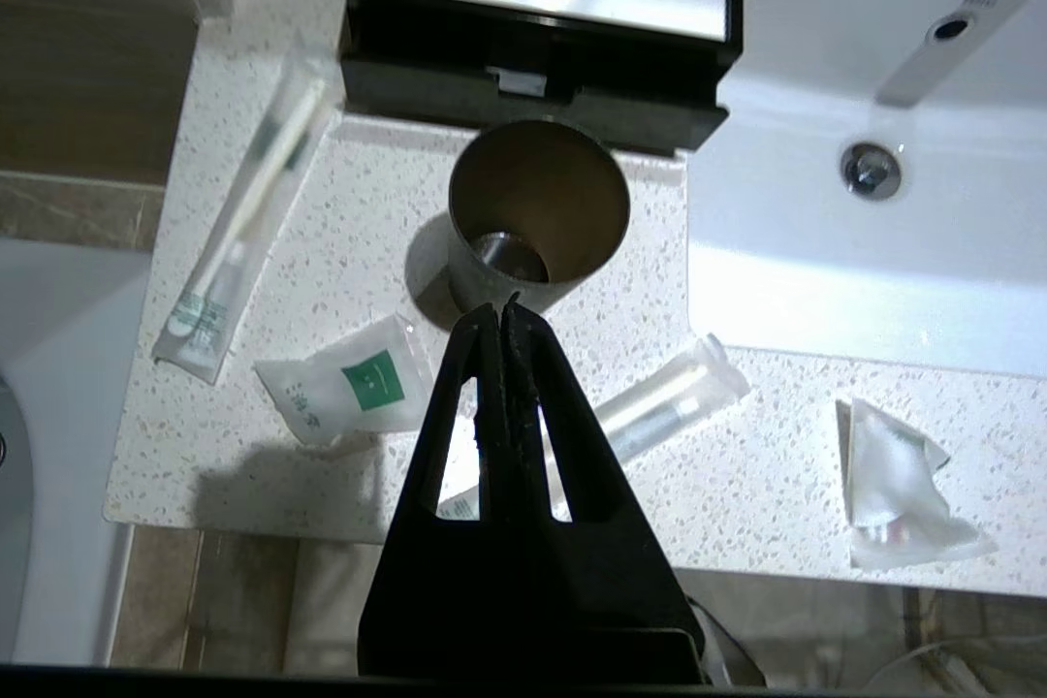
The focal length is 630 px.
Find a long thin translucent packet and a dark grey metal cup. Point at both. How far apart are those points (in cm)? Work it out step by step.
Long thin translucent packet: at (243, 218), depth ≈ 35.2 cm
Dark grey metal cup: at (538, 209), depth ≈ 33.7 cm
Gap across the image ≈ 16.2 cm
Depth gap = 35.2 − 33.7 = 1.5 cm
Distance = √(gap across the image² + depth gap²) = √(16.2² + 1.5²) = 16.3 cm
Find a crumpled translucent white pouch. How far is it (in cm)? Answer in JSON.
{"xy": [894, 491], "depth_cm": 34.7}
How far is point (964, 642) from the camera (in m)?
1.213
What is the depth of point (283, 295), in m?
0.359
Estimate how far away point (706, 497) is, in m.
0.353
